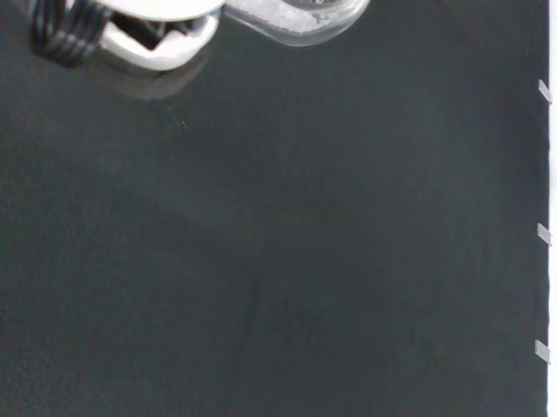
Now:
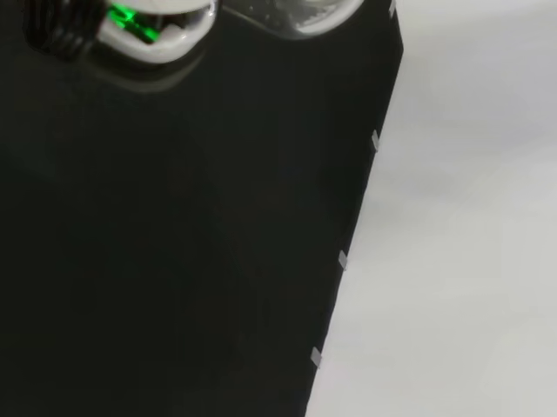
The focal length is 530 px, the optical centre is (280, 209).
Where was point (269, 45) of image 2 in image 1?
[381, 21]
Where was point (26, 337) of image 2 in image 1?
[200, 374]
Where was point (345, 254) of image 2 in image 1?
[544, 227]
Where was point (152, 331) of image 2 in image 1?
[333, 349]
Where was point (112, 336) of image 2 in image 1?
[290, 361]
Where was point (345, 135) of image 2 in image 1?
[504, 94]
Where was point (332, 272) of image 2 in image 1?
[534, 251]
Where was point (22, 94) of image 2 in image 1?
[135, 136]
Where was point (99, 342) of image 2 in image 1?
[278, 369]
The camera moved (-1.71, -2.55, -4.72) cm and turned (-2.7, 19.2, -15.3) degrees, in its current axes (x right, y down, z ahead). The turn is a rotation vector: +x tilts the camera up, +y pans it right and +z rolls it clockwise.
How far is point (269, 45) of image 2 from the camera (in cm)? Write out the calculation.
Same point in image 1: (381, 21)
Lens distortion: small
Corrected for the turn = (381, 21) rotated by (2.7, -19.2, 15.3) degrees = (253, 7)
Parallax in y = 7 - 45 = -38 px
Pixels from centre = 7 - 209 = -202 px
Depth = (focal length × move down - pixels from centre × move ahead) / parallax = (530 × (-2.55) - (-202) × (-4.72)) / (-38) = (-1351.5 - 953.44) / (-38) = -2304.94 / (-38) = 60.7 cm
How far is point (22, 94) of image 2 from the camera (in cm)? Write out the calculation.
Same point in image 1: (135, 136)
Lens distortion: small
Corrected for the turn = (135, 136) rotated by (2.7, -19.2, 15.3) degrees = (-50, 28)
Parallax in x = -50 - 22 = -72 px
Pixels from centre = -50 - 280 = -330 px
Depth = (focal length × move right - pixels from centre × move ahead) / parallax = (530 × (-1.71) - (-330) × (-4.72)) / (-72) = (-906.3 - 1557.6) / (-72) = -2463.9 / (-72) = 34.2 cm
